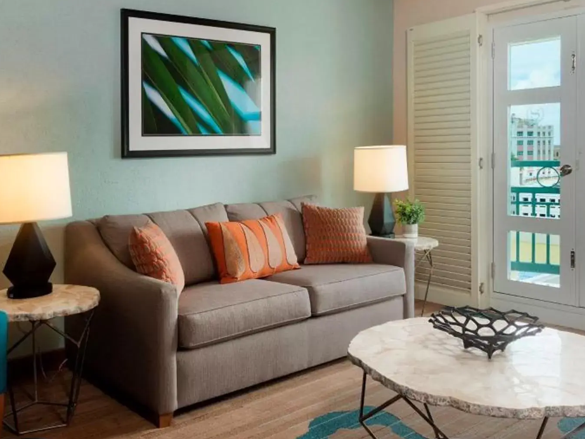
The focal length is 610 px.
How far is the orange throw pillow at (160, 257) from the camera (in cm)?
298.8
